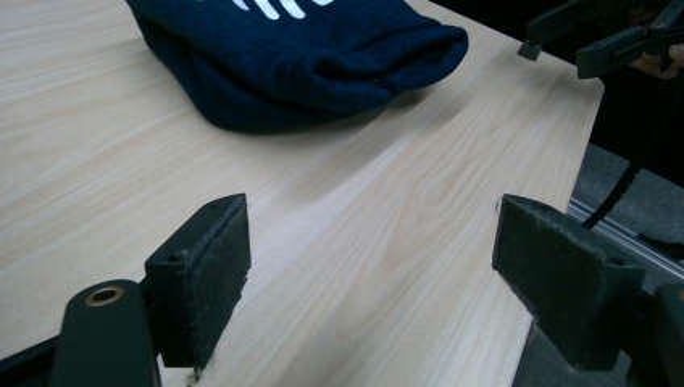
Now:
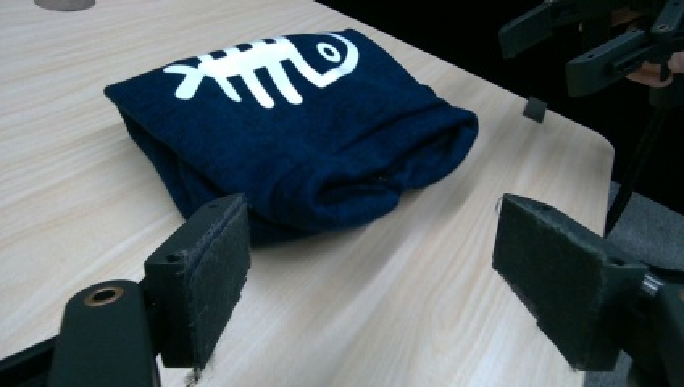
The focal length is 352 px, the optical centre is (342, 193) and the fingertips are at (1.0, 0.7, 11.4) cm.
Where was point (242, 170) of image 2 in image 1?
[250, 54]
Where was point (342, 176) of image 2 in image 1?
[340, 64]
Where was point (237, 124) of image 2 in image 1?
[246, 23]
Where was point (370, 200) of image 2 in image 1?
[364, 86]
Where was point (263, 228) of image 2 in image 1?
[268, 107]
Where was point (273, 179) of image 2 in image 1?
[277, 60]
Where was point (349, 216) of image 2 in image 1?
[344, 91]
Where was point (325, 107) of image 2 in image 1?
[325, 21]
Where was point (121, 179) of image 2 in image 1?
[140, 80]
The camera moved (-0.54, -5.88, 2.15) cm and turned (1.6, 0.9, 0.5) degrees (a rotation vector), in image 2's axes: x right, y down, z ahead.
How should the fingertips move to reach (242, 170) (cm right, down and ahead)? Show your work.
Match in image 1: (250, 54)
Lens distortion: small
With the camera's turn undone = (250, 54) rotated by (-1.6, -0.9, -0.5) degrees = (244, 66)
Parallax in y = 66 - 170 = -104 px
Pixels from centre = 66 - 193 = -127 px
Depth = (focal length × move down - pixels from centre × move ahead) / parallax = (352 × (-5.88) - (-127) × 2.15) / (-104) = (-2069.76 - (-273.05)) / (-104) = -1796.71 / (-104) = 17.3 cm
Right of the camera = (x - centre x) × depth / focal length = (242 - 342) × 17.3 / 352 = -4.9 cm
Down from the camera = (y - centre y) × depth / focal length = (170 - 193) × 17.3 / 352 = -1.1 cm
From the fingertips = (right, down, depth) - fingertips = (-4.9, -1.1, 17.3) - (1.0, 0.7, 11.4) = (-5.9, -1.8, 5.9) cm
Would the fingertips close on that exact spot? no
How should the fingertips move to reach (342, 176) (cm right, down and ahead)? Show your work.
Match in image 1: (340, 64)
Lens distortion: small
With the camera's turn undone = (340, 64) rotated by (-1.6, -0.9, -0.5) degrees = (333, 75)
Parallax in y = 75 - 176 = -101 px
Pixels from centre = 75 - 193 = -118 px
Depth = (focal length × move down - pixels from centre × move ahead) / parallax = (352 × (-5.88) - (-118) × 2.15) / (-101) = (-2069.76 - (-253.7)) / (-101) = -1816.06 / (-101) = 18.0 cm
Right of the camera = (x - centre x) × depth / focal length = (342 - 342) × 18.0 / 352 = 0.0 cm
Down from the camera = (y - centre y) × depth / focal length = (176 - 193) × 18.0 / 352 = -0.9 cm
From the fingertips = (right, down, depth) - fingertips = (0.0, -0.9, 18.0) - (1.0, 0.7, 11.4) = (-1.0, -1.6, 6.6) cm
Would the fingertips close on that exact spot? no
